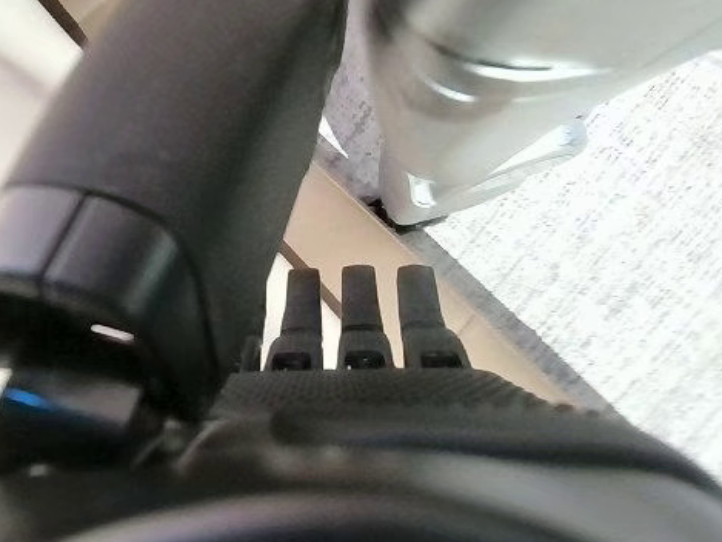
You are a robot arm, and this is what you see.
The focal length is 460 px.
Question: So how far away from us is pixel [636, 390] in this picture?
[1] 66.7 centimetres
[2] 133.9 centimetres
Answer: [1]

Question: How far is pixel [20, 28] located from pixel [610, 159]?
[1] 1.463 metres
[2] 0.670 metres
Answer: [2]

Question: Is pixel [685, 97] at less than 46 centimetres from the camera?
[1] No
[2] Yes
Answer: [1]

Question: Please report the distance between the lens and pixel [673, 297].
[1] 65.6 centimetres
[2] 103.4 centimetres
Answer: [1]

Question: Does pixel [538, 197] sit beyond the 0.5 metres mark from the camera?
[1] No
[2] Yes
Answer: [2]

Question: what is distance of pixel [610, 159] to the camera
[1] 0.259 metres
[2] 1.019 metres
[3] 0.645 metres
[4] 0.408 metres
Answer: [3]

